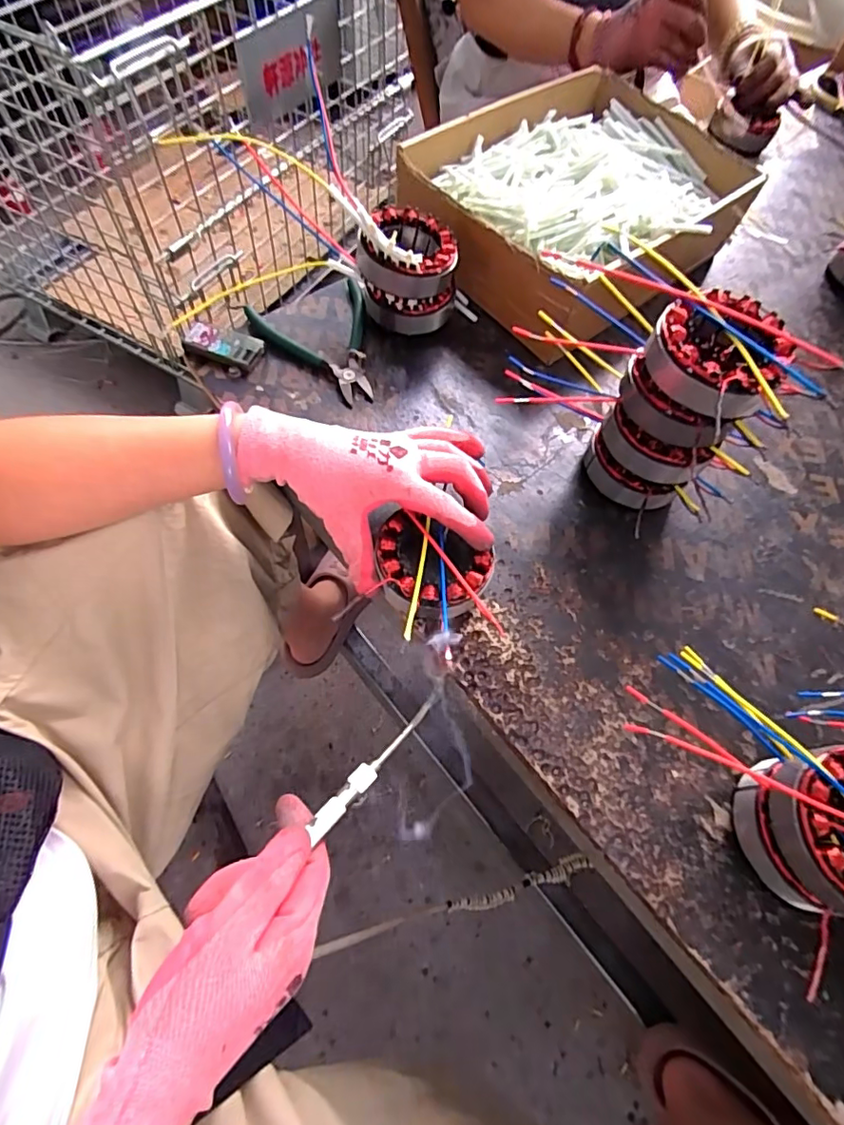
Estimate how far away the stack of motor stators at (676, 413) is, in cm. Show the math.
Edge pixels: (756, 300), (607, 499)
Physical span across the line of sight ≈ 19.0 cm
Span in pixels = √((756 − 607)² + (499 − 300)²) = 249 px
Focal length ≈ 530 px
Distance from the camera = focal length × physical span ÷ span in pixels = 530 × 19.0 ÷ 249 = 40.4 cm
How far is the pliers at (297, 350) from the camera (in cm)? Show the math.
Edge pixels: (346, 281), (372, 391)
Physical span across the line of sight ≈ 10.6 cm
Span in pixels = √((372 − 346)² + (391 − 281)²) = 113 px
Distance from the camera = focal length × physical span ÷ span in pixels = 530 × 10.6 ÷ 113 = 49.7 cm
